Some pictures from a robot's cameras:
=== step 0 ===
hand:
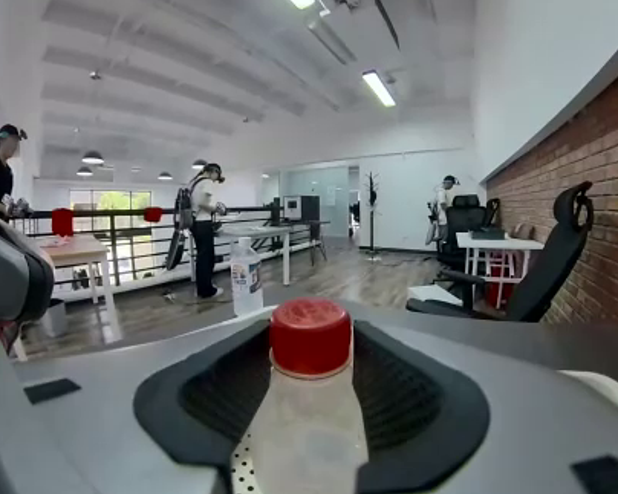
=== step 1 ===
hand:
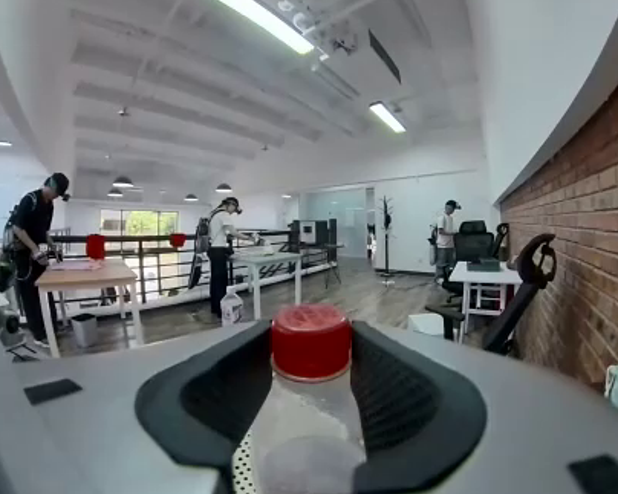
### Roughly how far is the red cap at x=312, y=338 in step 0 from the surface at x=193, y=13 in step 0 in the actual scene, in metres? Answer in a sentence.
They're about 3.57m apart.

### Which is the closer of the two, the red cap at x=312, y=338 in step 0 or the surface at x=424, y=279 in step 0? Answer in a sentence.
The red cap at x=312, y=338 in step 0 is nearer.

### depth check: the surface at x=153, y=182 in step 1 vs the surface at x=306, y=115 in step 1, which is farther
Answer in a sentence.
The surface at x=153, y=182 in step 1 is farther.

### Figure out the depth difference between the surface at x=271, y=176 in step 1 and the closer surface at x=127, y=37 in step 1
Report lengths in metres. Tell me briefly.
Close to 4.68m.

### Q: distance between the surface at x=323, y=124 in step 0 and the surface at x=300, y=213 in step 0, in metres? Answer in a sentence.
My estimate is 2.72m.

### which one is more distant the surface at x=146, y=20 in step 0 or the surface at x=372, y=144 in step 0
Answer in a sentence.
The surface at x=372, y=144 in step 0 lies farther out.

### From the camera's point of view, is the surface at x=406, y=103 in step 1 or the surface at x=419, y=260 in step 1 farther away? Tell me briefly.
The surface at x=419, y=260 in step 1, by depth.

